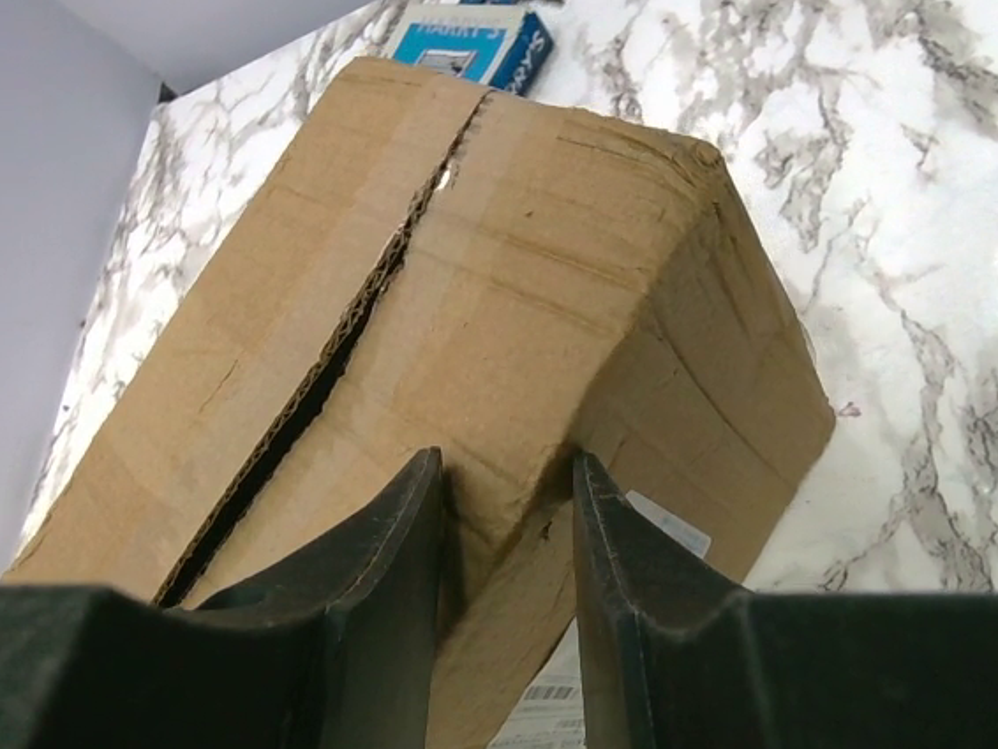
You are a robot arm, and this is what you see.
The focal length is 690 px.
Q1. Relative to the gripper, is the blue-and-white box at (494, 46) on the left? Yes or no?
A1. Yes.

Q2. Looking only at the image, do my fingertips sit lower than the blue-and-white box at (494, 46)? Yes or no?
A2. Yes.

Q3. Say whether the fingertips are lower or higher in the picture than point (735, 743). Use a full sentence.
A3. The fingertips are higher in the picture.

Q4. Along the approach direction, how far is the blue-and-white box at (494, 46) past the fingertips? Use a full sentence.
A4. Along where the gripper points, the separation between its tips and the blue-and-white box at (494, 46) is 14.1 in.

